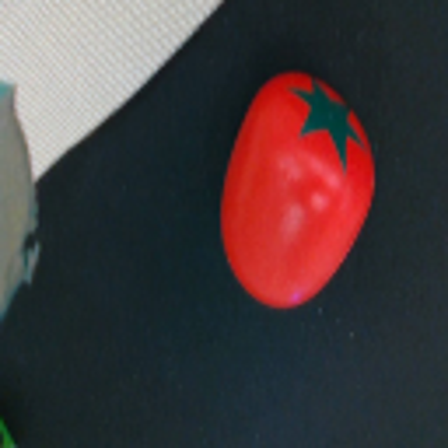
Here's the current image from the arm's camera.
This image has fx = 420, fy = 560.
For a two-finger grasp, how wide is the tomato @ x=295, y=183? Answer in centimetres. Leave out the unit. 4.7
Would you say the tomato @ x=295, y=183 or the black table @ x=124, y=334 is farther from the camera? black table
